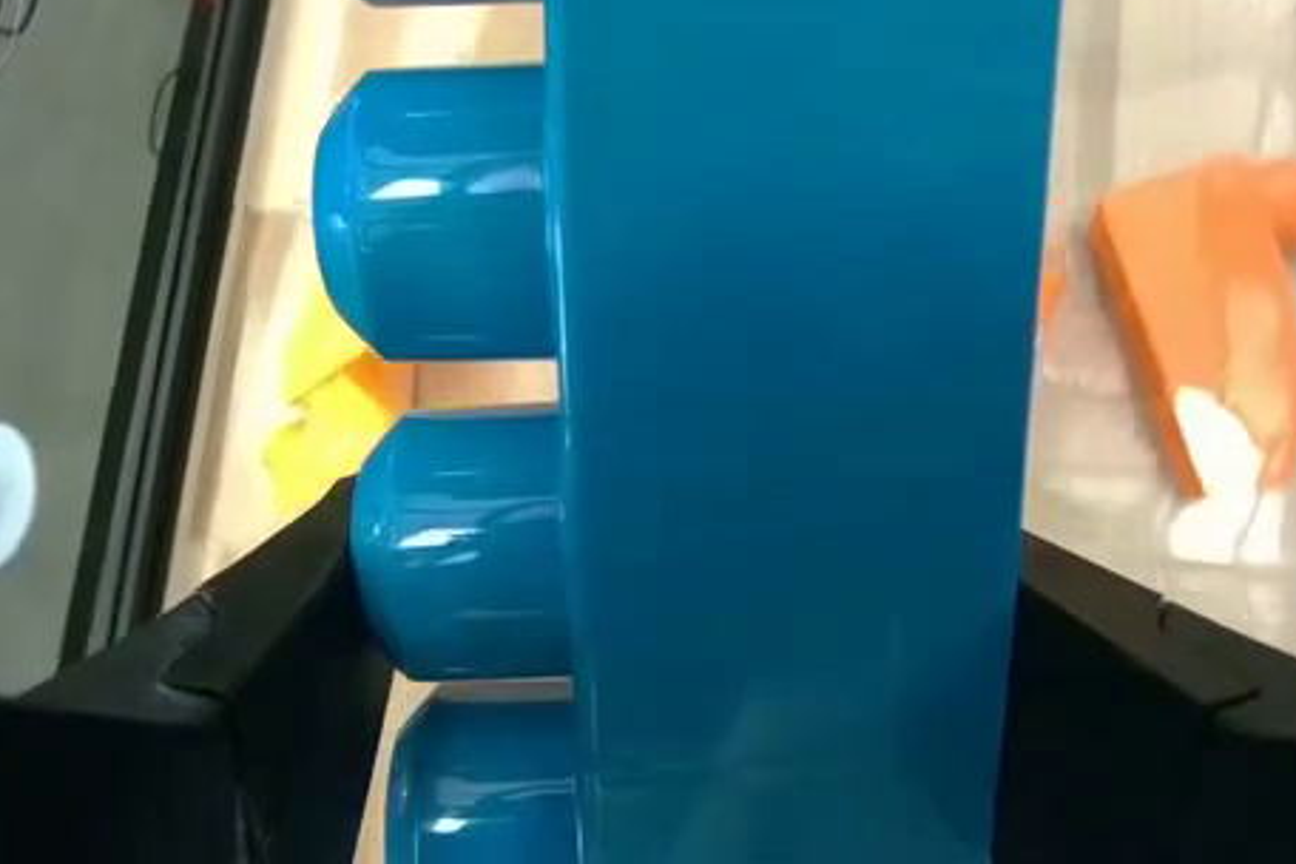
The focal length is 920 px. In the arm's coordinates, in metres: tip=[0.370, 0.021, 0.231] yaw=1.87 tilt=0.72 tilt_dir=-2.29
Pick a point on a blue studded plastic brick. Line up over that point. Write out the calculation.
Blue studded plastic brick: pixel (797, 328)
Where the gripper would land: (658, 521)
Offset right in the image ≈ 0.024 m
Offset up in the image ≈ 0.011 m
Image right, in the arm's axes = (cos(yaw), sin(yaw)) = (cos(1.87), sin(1.87)) = (-0.295, 0.956)
Image up, in the arm's axes = (-sin(yaw), cos(yaw)) = (-0.956, -0.295)
Move = offset right * image right + offset up * image up = 0.024 * (-0.295, 0.956) + 0.011 * (-0.956, -0.295) = (-0.018, 0.020) m
New position = tip + move = (0.370, 0.021) + (-0.018, 0.020) = (0.352, 0.041) m
Distance to move = sqrt((-0.018)^2 + 0.020^2) = 0.027 m
Lined up already (within 0.02 m)? 0.027 >= 0.02, so no
